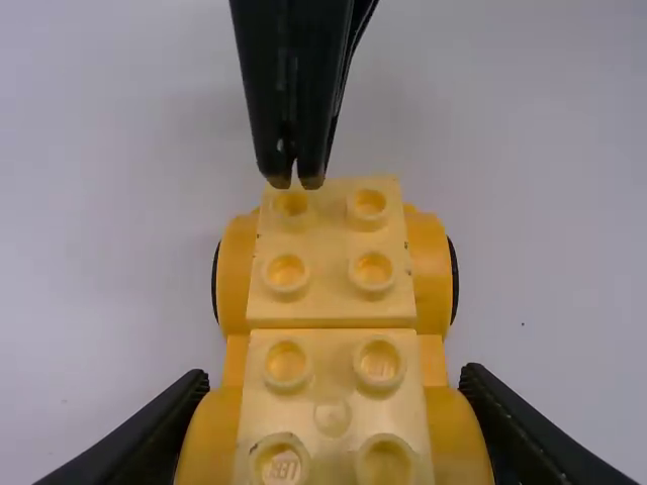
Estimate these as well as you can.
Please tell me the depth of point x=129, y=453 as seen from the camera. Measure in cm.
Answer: That's 5.8cm.
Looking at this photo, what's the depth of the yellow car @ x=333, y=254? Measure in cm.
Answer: About 8.0cm from the camera.
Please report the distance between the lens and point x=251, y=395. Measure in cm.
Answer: Roughly 6.8cm.
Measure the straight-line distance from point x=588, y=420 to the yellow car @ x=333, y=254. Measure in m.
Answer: About 0.082m apart.
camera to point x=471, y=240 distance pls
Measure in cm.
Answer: 13.3cm.
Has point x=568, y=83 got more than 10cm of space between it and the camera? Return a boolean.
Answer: true
